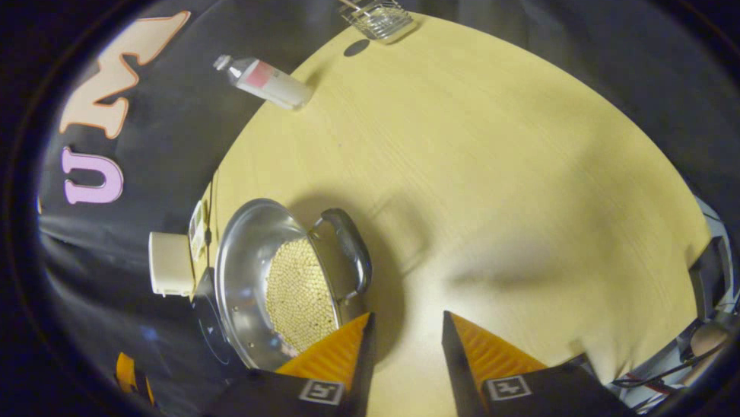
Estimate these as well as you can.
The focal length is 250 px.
Q1. depth check: the spot at pixel (419, 397) vs the spot at pixel (328, 326), which is farther
A) the spot at pixel (419, 397) B) the spot at pixel (328, 326)
A1. B) the spot at pixel (328, 326)

Q2. Please tell me the depth of the spot at pixel (325, 147) as seen from the camera.
A) 544 mm B) 885 mm C) 335 mm
A2. C) 335 mm

Q3. Estimate how far the spot at pixel (365, 260) lies from the spot at pixel (300, 89) in the physical scene.
A) 537 mm B) 767 mm C) 1095 mm D) 376 mm
A3. D) 376 mm

Q4. How much farther off is the spot at pixel (300, 89) than the spot at pixel (433, 275)?
A) 178 mm B) 114 mm
A4. A) 178 mm

Q5. Give me the depth of the spot at pixel (571, 84).
A) 231 mm B) 149 mm C) 96 mm
A5. B) 149 mm

